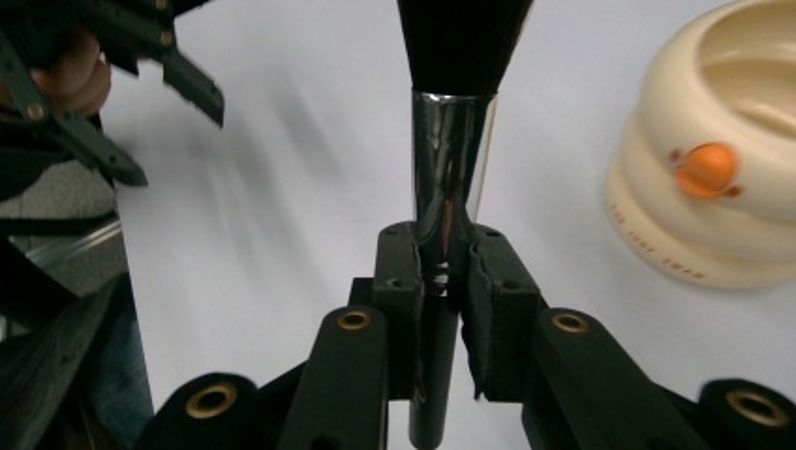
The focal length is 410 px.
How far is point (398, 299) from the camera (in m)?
0.076
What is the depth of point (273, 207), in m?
0.282
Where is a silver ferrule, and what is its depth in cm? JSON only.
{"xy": [451, 117], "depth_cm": 7.6}
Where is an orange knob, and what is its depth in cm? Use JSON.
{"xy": [708, 165], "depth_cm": 13.9}
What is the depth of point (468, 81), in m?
0.072
